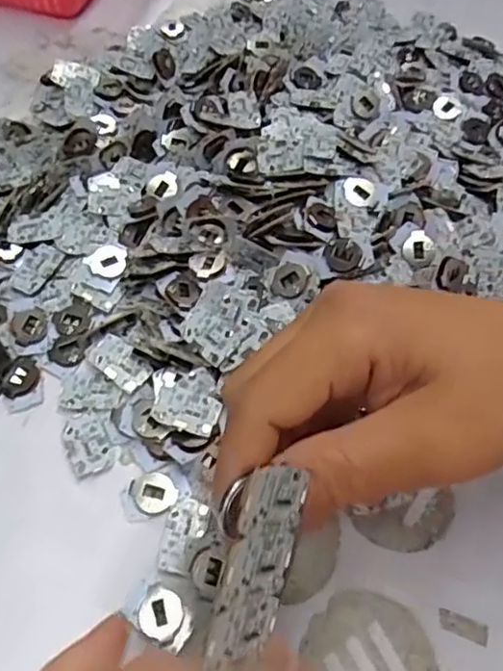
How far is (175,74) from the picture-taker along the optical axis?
0.41 metres

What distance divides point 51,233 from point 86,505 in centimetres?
14.6

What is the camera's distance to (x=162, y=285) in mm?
319

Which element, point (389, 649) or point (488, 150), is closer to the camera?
point (389, 649)

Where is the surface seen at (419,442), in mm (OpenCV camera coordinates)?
(50, 31, 191)

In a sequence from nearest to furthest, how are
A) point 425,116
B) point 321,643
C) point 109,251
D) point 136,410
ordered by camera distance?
1. point 321,643
2. point 136,410
3. point 109,251
4. point 425,116

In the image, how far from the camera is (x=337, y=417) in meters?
0.20

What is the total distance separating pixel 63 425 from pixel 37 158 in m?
0.17

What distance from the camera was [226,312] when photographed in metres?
0.30

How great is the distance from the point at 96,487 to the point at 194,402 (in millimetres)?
59

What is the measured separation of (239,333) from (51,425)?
0.10m

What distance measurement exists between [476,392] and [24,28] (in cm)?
43.7

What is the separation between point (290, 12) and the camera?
16.61 inches

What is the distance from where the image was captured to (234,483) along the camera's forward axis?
0.20m

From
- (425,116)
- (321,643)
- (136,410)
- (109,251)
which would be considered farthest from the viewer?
(425,116)

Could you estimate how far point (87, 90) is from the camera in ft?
1.30

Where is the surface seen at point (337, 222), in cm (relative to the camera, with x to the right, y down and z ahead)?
(4.6, -6.1, 33.4)

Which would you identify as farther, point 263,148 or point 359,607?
point 263,148

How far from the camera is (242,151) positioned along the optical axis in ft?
1.14

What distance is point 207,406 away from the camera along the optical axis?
0.29m

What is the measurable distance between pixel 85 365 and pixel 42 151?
14.3cm

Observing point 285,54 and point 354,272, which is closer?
point 354,272

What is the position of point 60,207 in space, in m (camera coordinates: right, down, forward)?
(-0.112, -0.075, 0.353)
